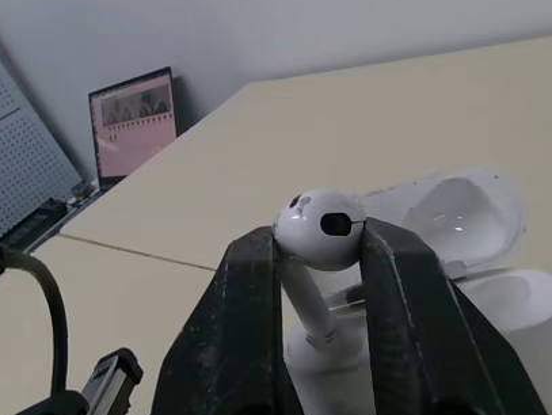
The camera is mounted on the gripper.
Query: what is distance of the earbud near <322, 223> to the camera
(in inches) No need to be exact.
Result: approx. 4 inches
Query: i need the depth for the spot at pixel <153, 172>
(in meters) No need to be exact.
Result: approx. 0.73 meters
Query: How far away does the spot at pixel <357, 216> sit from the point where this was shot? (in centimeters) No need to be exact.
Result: approx. 9 centimeters
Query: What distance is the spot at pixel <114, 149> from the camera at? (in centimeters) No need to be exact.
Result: approx. 112 centimeters
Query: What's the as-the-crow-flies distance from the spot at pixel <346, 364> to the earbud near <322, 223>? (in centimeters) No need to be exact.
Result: approx. 3 centimeters
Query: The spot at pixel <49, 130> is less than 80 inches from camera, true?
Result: yes
